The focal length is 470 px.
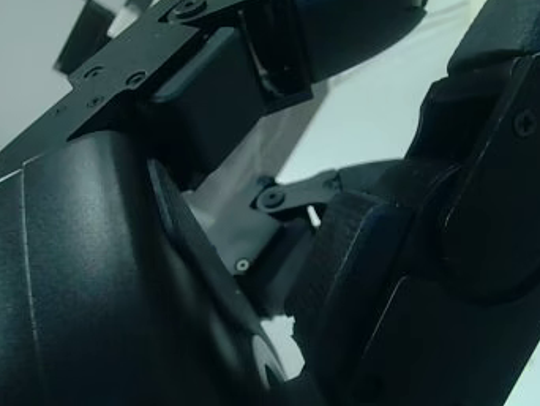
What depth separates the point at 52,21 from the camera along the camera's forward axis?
3.175 m

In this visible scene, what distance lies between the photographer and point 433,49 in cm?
43.8

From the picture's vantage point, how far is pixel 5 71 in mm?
3321

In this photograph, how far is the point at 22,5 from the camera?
10.433ft

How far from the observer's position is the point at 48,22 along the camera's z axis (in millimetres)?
3184
